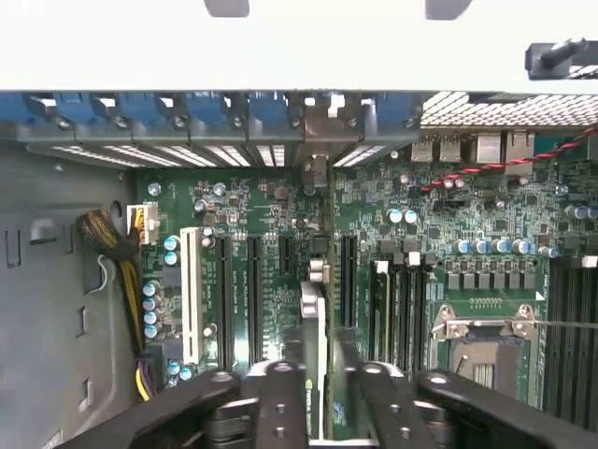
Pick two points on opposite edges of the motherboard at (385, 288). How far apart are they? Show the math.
Actual span: about 28.4 cm
Endpoints: (144, 316), (576, 266)
Span in the image = sqrt((576 - 144)^2 + (316 - 266)^2) = 435 px
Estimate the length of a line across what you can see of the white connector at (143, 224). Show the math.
Actual span: about 2.4 cm
Endpoints: (143, 204), (143, 244)
Span in the image = 244 - 204 = 40 px
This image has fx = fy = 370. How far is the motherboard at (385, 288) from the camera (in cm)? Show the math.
Distance = focal length * actual span / span in the image = 370 * 28.4 / 435 = 24.2 cm
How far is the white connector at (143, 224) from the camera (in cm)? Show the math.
Distance = focal length * actual span / span in the image = 370 * 2.4 / 40 = 22.2 cm
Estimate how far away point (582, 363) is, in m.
0.255
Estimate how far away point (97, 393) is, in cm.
19.9
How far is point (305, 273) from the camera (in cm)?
24.4
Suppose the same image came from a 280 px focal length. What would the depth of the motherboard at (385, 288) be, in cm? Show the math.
Distance = focal length * actual span / span in the image = 280 * 28.4 / 435 = 18.3 cm
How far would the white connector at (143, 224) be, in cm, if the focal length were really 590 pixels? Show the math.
Distance = focal length * actual span / span in the image = 590 * 2.4 / 40 = 35.4 cm
